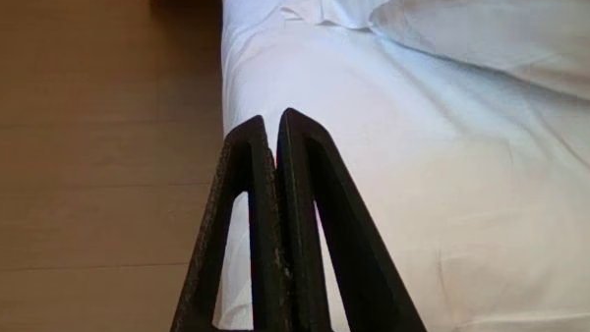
Input: At what distance from the camera does pixel x=5, y=243 appear? Roughly is fine.
Output: 114 centimeters
Input: Please tell me the depth of the wooden floor at pixel x=29, y=193 as seen from the camera. Roughly is fine.
Output: 123 centimeters
Input: How far away from the viewer does pixel x=355, y=157 sit? Roughly is fine.
Output: 52 centimeters
Input: Could you tell me how far apart the wooden floor at pixel x=29, y=193 and pixel x=572, y=208 really are? Roughly is fine.
Output: 104 centimeters
Input: From where this photo was taken, how far away is pixel x=439, y=128? Roughly is fine.
Output: 55 centimeters
Input: Which of these two is further from the camera: pixel x=572, y=208, pixel x=39, y=110?
Output: pixel x=39, y=110
